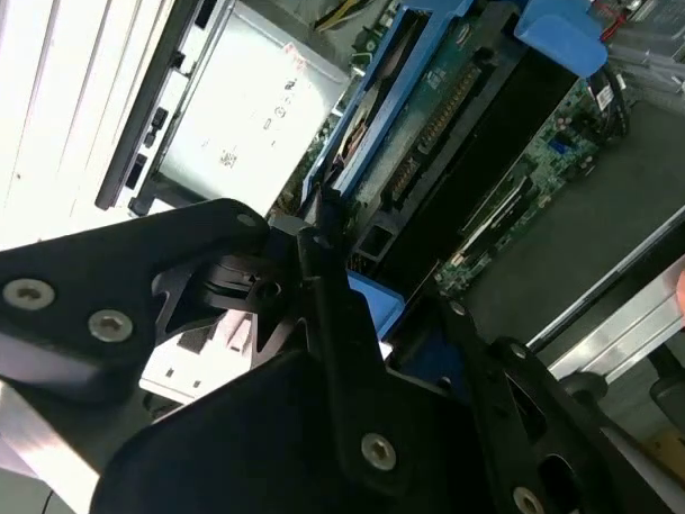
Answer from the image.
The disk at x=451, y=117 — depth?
10.9 centimetres

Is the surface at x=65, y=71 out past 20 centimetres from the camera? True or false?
True

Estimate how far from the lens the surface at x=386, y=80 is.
16.0 centimetres

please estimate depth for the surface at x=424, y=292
13.1 centimetres

